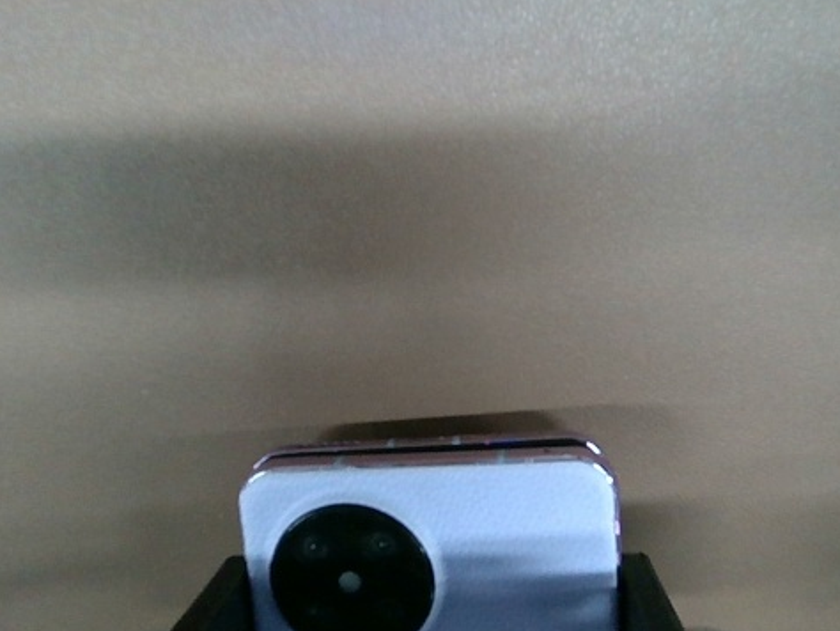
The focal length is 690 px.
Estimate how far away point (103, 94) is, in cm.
13.1
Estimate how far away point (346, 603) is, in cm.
13.2
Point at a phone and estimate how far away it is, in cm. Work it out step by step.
Location: (429, 599)
Endpoints: (254, 598), (615, 591)
Span in the image = sqrt((615 - 254)**2 + (598 - 591)**2) = 361 px
Physical span ~ 7.1 cm
Depth = focal length * physical span / span in the image = 690 * 7.1 / 361 = 13.6 cm
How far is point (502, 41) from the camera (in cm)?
13.0
